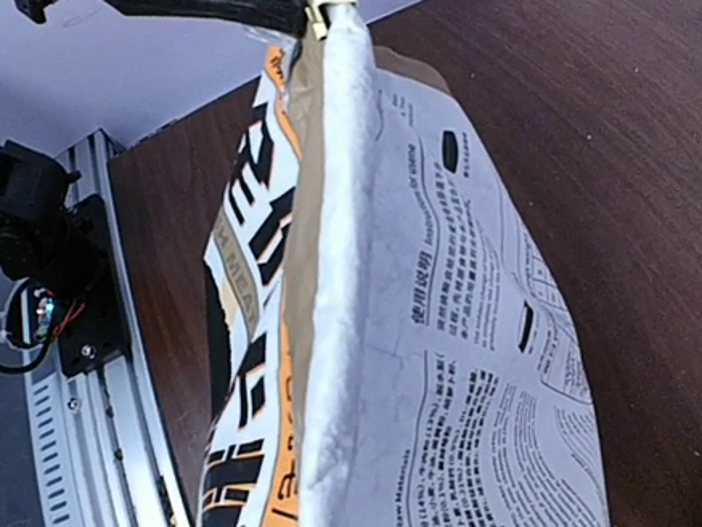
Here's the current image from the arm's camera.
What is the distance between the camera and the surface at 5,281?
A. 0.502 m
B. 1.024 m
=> A
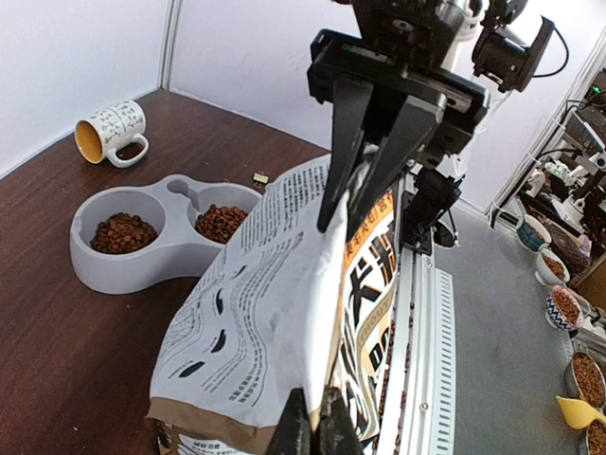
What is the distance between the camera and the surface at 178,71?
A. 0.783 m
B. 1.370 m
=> A
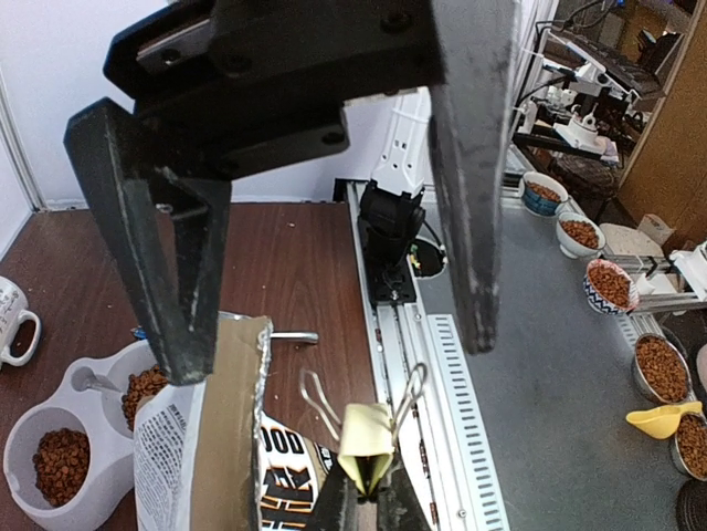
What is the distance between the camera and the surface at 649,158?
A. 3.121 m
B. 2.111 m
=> B
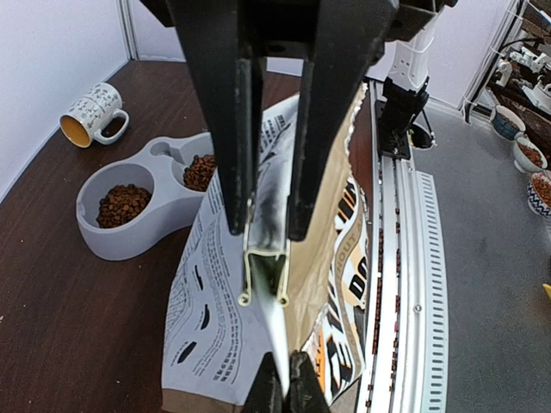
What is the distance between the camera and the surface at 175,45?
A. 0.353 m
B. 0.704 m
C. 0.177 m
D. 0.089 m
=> B
